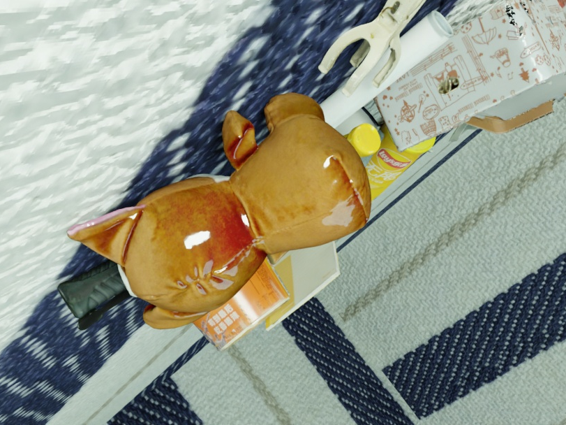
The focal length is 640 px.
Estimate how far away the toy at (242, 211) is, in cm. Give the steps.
Edges: (128, 293), (344, 136)
True size ≈ 19.6 cm
Apparent size = √((344 - 128)² + (293 - 136)²) = 267 px
Depth = focal length · true size / apparent size = 640 · 19.6 / 267 = 47.0 cm
